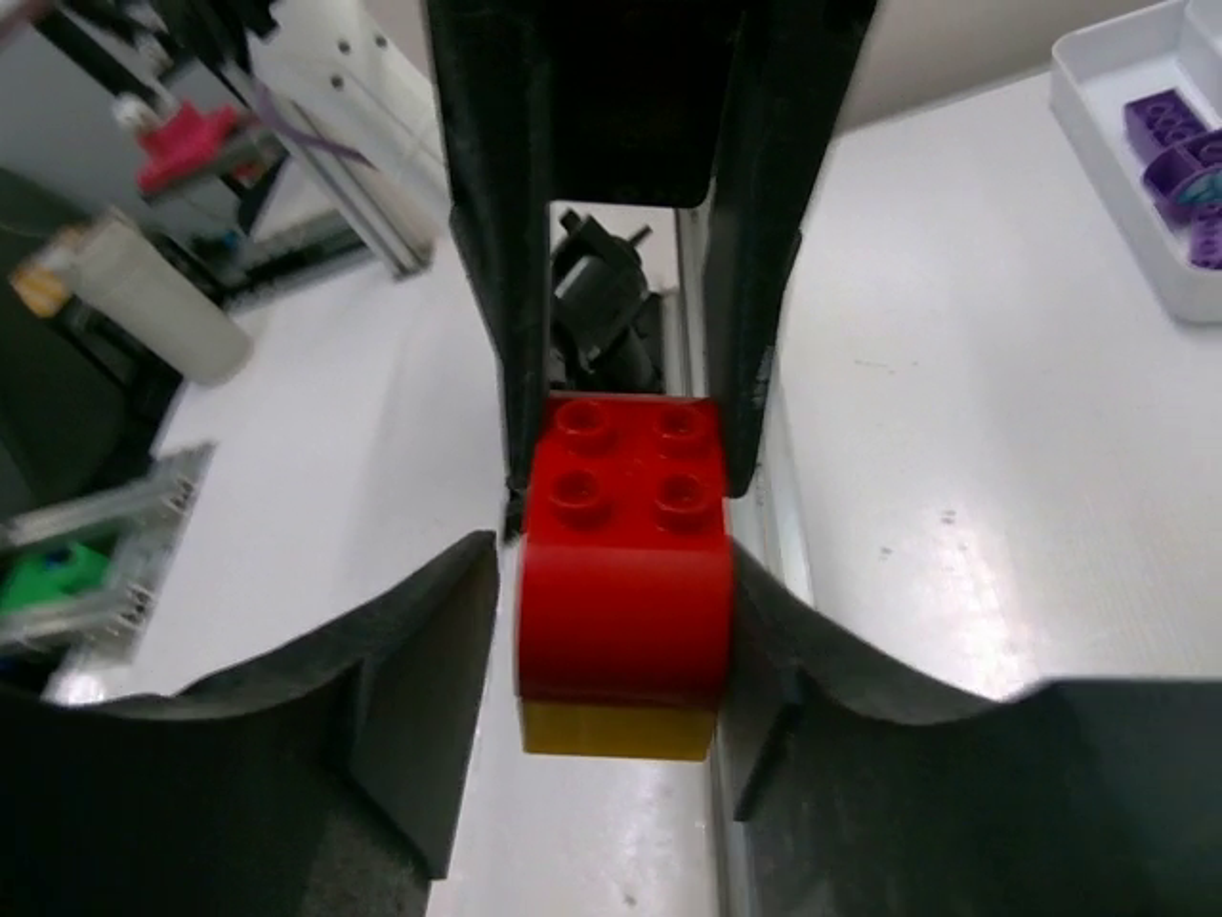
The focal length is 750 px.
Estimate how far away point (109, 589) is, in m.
0.657
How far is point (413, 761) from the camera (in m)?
0.093
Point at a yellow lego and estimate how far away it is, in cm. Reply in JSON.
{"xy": [621, 726], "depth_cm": 12.0}
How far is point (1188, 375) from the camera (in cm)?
42.0
